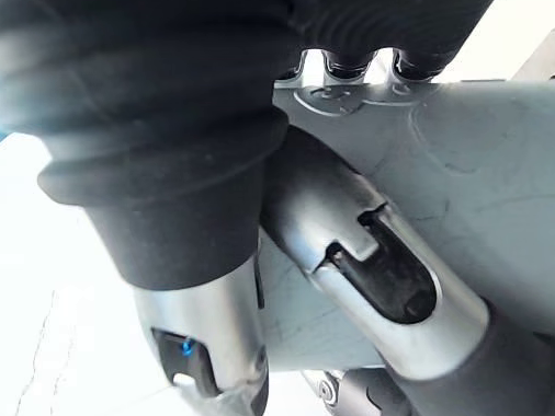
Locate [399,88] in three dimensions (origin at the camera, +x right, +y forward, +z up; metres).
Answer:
(0.034, 0.095, 0.034)

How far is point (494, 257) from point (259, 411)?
71mm

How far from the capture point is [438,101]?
0.303 feet

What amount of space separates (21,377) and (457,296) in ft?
2.721

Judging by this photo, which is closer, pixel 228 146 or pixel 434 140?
pixel 228 146

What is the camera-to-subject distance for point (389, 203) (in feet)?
0.224

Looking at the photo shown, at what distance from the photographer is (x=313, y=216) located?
0.212ft

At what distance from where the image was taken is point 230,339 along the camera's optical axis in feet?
0.225

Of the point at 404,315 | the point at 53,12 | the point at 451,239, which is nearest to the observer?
the point at 53,12

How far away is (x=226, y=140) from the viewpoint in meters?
0.052

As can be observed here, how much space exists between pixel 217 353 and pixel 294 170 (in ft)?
0.134

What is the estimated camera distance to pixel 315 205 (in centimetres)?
6.5

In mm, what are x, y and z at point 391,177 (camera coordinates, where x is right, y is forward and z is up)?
(29, 86, 8)

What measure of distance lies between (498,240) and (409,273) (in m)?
0.040

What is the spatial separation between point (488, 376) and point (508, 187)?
0.160 feet

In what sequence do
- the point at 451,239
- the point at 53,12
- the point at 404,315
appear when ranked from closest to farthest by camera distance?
the point at 53,12, the point at 404,315, the point at 451,239

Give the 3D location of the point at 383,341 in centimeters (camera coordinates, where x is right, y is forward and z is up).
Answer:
(2.1, 6.6, -2.6)

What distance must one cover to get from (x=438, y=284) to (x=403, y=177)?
0.032 m

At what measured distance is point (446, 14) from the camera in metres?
0.070

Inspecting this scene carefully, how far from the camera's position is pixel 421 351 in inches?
2.56

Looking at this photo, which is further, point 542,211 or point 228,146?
point 542,211

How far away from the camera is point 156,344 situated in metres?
0.068

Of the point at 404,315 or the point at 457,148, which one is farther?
the point at 457,148
